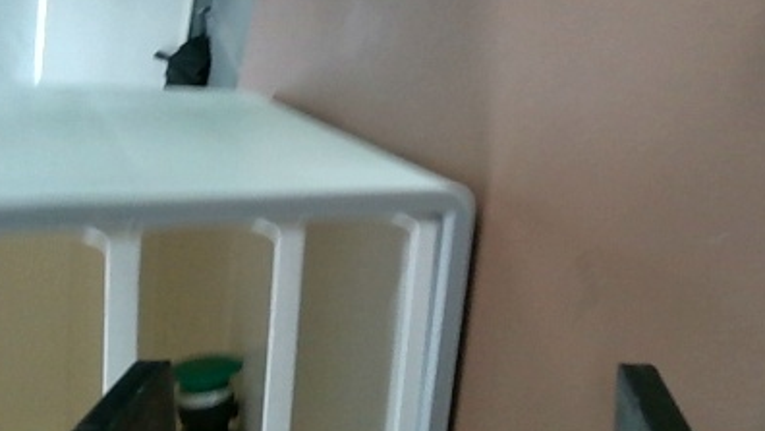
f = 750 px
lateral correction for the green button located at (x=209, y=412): left
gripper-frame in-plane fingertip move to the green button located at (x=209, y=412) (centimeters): left 11.3 / down 11.1
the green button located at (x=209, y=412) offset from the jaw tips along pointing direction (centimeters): 22.0
